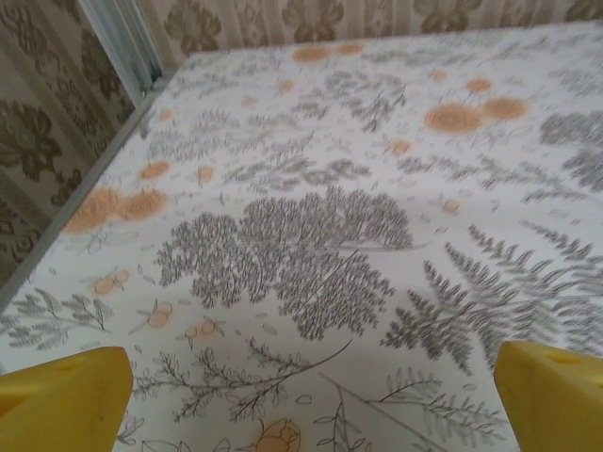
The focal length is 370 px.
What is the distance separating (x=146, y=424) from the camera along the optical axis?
16.4 cm

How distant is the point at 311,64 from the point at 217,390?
1.044 ft

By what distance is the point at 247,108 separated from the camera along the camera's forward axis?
1.088 feet

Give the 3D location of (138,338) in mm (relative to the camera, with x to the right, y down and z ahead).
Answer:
(-88, 59, 194)

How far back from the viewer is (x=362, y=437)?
0.15 metres

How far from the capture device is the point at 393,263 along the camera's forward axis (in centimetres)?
20.3

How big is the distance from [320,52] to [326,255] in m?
0.27

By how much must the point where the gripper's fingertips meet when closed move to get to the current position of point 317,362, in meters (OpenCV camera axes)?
(0.004, 0.030, 0.079)

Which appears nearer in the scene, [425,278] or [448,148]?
[425,278]

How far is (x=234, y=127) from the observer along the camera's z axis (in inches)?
12.37

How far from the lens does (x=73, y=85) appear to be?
0.37 meters

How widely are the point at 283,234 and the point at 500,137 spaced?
0.17 meters

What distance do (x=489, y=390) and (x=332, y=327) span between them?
0.241 feet

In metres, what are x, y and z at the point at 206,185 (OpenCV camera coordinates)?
(-0.072, -0.030, 0.268)

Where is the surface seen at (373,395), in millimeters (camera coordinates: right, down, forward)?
(30, 74, 160)

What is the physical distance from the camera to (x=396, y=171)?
0.821ft

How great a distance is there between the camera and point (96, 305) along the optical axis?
0.21 metres

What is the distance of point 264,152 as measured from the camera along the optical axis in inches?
11.22

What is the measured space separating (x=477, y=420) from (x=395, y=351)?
0.04 metres

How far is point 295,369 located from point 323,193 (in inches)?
4.63

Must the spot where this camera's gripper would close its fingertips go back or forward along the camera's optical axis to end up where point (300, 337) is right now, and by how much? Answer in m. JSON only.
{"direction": "forward", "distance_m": 0.088}

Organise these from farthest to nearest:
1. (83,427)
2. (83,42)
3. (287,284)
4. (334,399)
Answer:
(83,42), (287,284), (334,399), (83,427)

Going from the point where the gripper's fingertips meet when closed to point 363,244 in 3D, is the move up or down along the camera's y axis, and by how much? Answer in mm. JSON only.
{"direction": "up", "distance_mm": 24}

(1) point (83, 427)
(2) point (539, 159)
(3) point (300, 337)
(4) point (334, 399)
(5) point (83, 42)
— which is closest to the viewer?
(1) point (83, 427)

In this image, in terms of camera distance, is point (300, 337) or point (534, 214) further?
point (534, 214)

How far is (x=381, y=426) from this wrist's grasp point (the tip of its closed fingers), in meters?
0.08

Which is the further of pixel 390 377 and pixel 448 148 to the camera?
pixel 448 148
